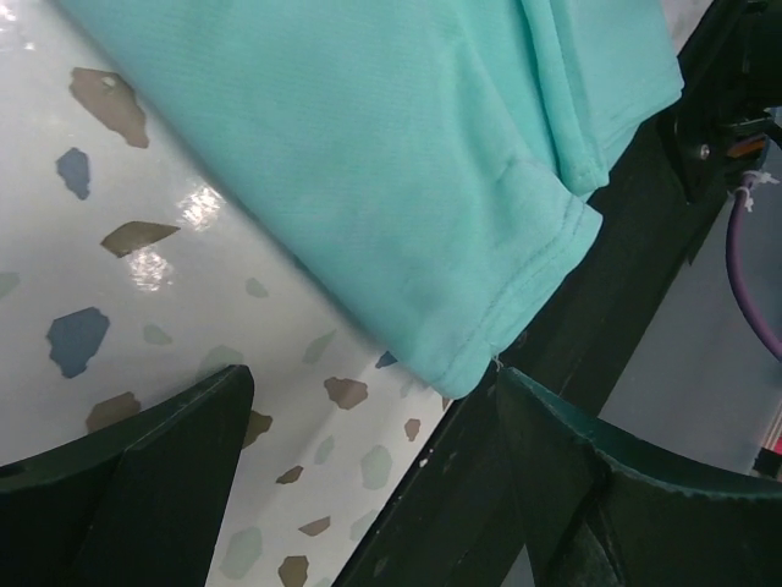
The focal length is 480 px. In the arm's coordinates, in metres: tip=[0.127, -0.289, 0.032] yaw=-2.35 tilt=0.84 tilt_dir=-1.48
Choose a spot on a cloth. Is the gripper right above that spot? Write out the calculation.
Cloth: at (417, 146)
Going straight down, the gripper lands at: (329, 350)
Offset right in the image ≈ 0.031 m
Offset up in the image ≈ 0.070 m
Image right, in the arm's axes = (cos(yaw), sin(yaw)) = (cos(-2.35), sin(-2.35)) = (-0.703, -0.711)
Image up, in the arm's axes = (-sin(yaw), cos(yaw)) = (0.711, -0.703)
Move = offset right × image right + offset up × image up = 0.031 × (-0.703, -0.711) + 0.070 × (0.711, -0.703) = (0.028, -0.071) m
Target = tip + move = (0.127, -0.289) + (0.028, -0.071) = (0.155, -0.360) m
Distance to move = √(0.028² + (-0.071)²) = 0.076 m
Lined up (within 0.02 m)? 0.076 ≥ 0.02, so no
